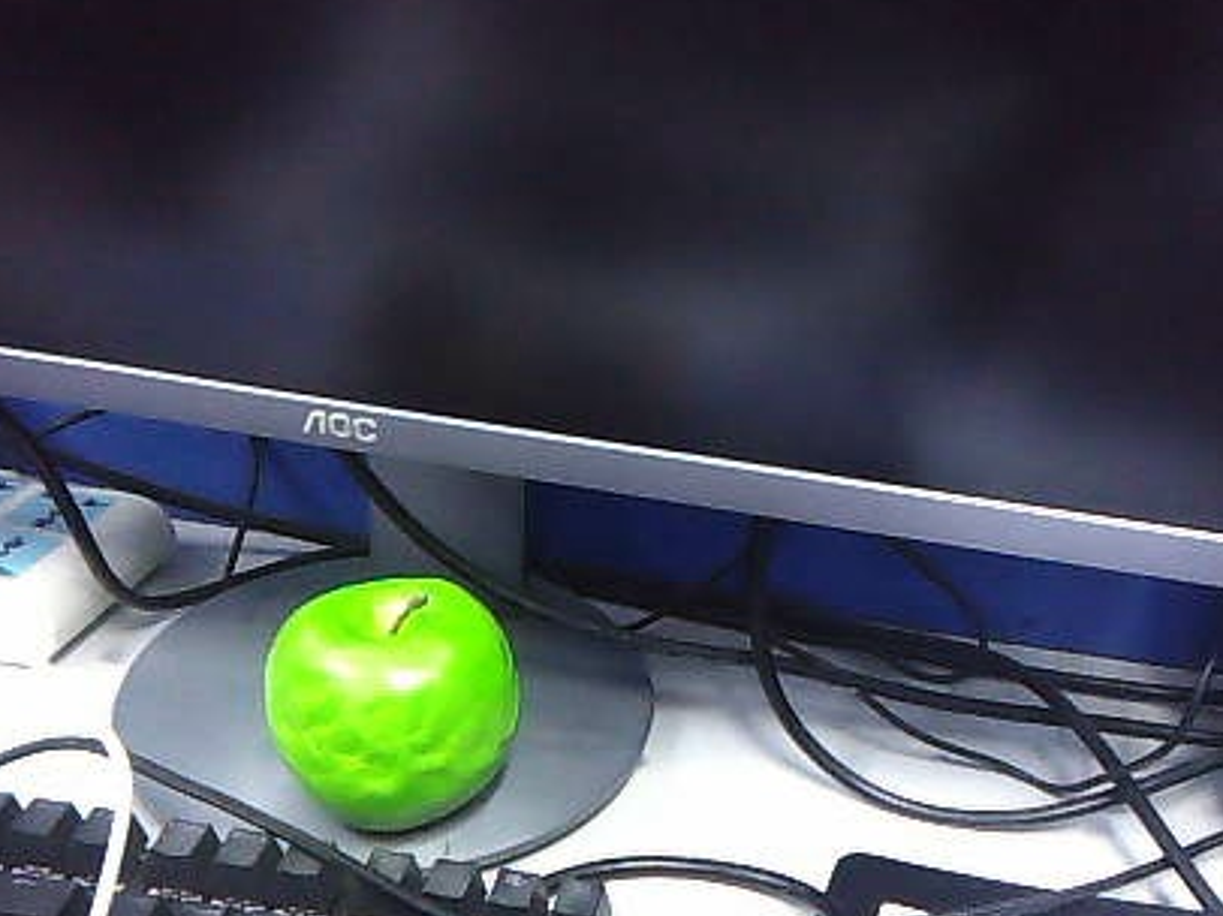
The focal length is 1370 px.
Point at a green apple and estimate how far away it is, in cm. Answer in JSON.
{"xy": [393, 673], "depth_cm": 41.5}
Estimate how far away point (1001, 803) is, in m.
0.510
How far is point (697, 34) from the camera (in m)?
0.351
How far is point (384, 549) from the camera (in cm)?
55.1
